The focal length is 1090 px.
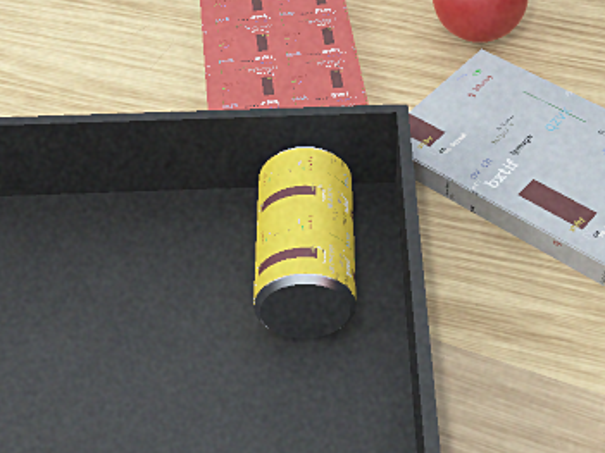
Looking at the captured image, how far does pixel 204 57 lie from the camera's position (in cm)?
90.9

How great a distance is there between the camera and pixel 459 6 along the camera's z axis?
2.907 feet

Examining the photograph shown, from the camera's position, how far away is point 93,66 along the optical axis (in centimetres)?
93.6

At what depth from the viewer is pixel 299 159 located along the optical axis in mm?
751

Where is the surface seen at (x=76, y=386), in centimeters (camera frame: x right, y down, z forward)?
(-14.4, 10.2, 71.8)

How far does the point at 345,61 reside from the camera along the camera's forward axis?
0.898 metres

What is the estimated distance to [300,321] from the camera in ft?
2.338

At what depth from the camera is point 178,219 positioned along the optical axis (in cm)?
81.0

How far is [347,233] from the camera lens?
72.6 centimetres
